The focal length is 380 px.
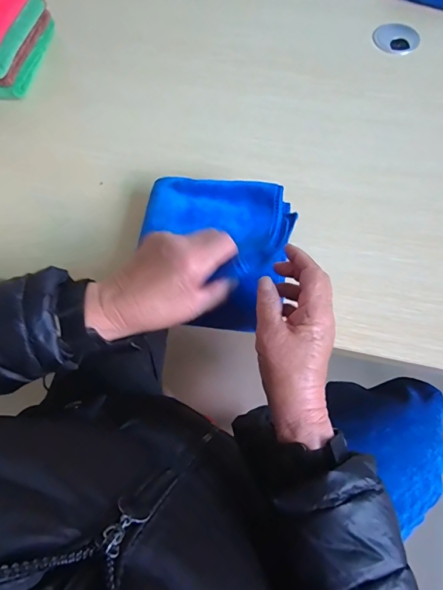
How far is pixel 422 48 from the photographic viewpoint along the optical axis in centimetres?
58.0

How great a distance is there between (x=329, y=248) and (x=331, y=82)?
28.8 cm

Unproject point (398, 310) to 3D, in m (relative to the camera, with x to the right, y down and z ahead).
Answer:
(0.194, 0.017, 0.411)

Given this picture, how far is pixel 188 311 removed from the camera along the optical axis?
32.3 centimetres

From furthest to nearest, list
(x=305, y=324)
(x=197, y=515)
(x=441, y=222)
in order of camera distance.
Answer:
(x=441, y=222), (x=305, y=324), (x=197, y=515)

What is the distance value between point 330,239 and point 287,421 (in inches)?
9.93

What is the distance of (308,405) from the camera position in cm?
27.2

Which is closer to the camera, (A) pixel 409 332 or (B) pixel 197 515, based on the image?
(B) pixel 197 515

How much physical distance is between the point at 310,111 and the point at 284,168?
0.108 m

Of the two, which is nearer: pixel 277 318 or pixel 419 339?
pixel 277 318

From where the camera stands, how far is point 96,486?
0.613ft

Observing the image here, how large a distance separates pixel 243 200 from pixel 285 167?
11.3cm

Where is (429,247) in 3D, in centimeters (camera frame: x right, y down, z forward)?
(24.4, -5.6, 43.9)

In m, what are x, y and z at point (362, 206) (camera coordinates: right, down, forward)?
(0.177, -0.111, 0.470)

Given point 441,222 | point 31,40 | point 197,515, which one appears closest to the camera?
point 197,515

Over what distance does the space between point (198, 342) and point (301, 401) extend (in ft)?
2.538

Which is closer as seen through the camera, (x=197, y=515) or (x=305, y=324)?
(x=197, y=515)

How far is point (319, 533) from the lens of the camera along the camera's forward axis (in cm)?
23.6

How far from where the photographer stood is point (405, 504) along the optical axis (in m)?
0.465

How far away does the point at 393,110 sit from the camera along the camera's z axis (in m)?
0.530

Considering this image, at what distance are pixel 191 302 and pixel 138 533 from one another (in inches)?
7.14

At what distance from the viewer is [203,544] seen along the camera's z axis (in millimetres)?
198

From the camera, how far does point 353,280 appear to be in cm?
42.6
